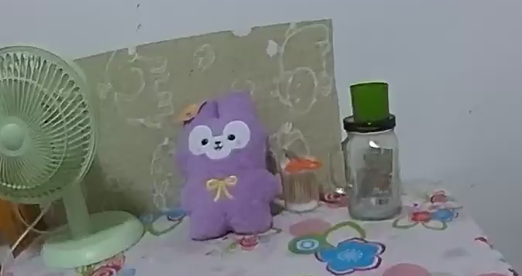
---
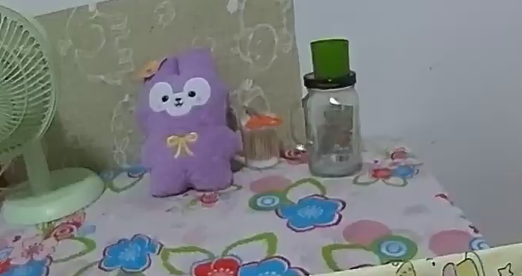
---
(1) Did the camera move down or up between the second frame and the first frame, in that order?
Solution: up
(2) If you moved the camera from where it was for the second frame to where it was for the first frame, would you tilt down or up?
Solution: up
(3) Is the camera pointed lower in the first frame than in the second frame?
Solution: no
